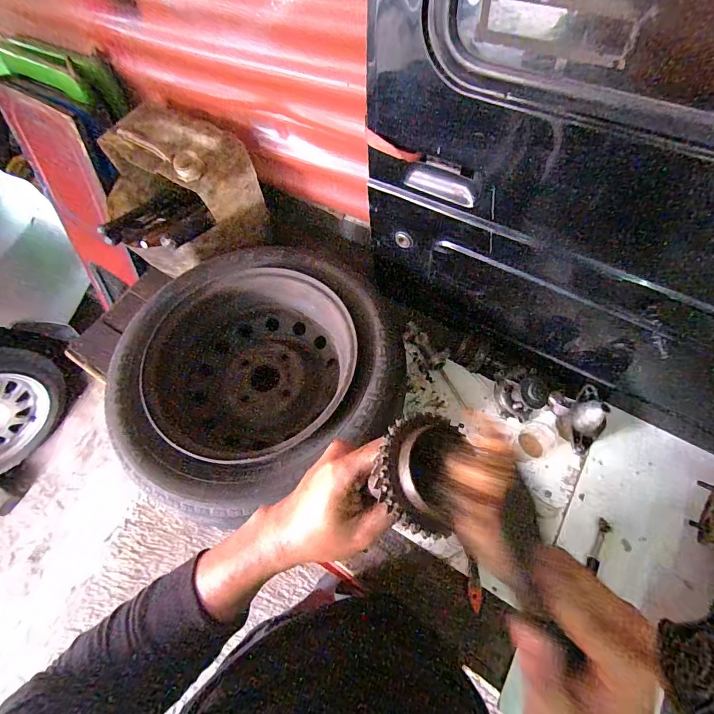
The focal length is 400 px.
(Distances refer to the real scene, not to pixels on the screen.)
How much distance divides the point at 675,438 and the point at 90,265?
1.56m

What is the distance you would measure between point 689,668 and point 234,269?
36.00 inches

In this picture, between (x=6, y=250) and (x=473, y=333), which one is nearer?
(x=473, y=333)

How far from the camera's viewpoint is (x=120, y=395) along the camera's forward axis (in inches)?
26.20

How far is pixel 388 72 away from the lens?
20.39 inches

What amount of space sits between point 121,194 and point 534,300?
91.5 cm

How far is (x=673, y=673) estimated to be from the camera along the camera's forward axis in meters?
0.50

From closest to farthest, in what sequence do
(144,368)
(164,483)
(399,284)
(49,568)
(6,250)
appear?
(164,483), (144,368), (399,284), (6,250), (49,568)

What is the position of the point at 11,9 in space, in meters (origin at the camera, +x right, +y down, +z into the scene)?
(-0.793, -0.799, 0.917)

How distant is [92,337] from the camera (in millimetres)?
939

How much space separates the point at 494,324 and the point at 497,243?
18.2 centimetres

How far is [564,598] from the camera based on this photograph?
0.20 metres

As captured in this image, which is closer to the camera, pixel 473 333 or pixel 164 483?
pixel 164 483

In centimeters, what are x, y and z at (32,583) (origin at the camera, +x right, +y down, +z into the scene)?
(-115.2, 80.4, 141.7)

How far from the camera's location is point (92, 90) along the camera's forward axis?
2.810 ft

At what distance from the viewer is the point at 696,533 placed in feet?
2.13

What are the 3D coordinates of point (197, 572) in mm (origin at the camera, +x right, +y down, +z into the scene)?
(-127, 172, 319)

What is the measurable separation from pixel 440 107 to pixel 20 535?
187.3 cm

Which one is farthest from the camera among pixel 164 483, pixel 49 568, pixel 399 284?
pixel 49 568

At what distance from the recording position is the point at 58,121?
0.85 m

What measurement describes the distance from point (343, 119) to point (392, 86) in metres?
0.27

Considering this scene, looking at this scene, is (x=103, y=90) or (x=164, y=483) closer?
(x=164, y=483)

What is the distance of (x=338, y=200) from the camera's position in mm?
898
